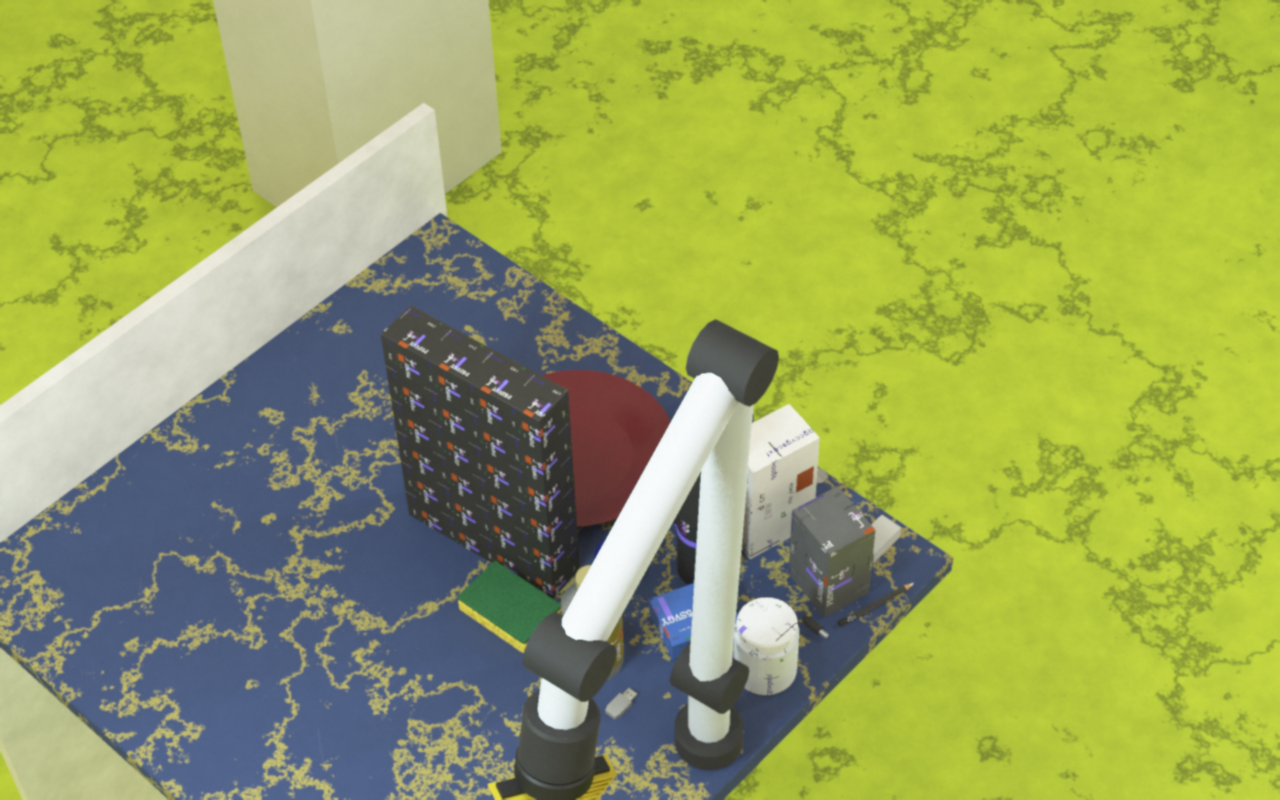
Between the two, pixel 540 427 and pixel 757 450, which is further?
pixel 757 450

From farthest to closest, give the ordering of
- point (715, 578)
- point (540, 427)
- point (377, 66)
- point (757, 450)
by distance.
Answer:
point (377, 66), point (757, 450), point (540, 427), point (715, 578)

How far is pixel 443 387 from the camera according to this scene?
2405 mm

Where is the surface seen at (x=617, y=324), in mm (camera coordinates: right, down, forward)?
(-39, -132, 3943)

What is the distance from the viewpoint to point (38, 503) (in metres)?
2.66

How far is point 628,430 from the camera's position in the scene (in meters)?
2.73

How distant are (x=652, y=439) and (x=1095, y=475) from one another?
124.4cm

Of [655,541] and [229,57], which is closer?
[655,541]

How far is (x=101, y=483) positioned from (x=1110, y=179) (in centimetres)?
216.2

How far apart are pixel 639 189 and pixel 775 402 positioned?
0.57 meters

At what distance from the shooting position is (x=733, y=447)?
205.7cm

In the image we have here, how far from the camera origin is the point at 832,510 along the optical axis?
249.8 centimetres

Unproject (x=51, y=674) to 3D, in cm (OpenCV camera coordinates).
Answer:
(-66.1, 30.8, 252.3)

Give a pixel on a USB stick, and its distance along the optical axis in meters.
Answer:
[620,704], 2.476 meters

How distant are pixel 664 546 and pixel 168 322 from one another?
64.6cm

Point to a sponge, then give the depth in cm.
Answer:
(506,604), 254.3 cm

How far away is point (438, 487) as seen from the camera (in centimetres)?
256.5

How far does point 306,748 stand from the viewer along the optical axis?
8.056ft

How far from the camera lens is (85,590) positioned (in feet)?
8.52
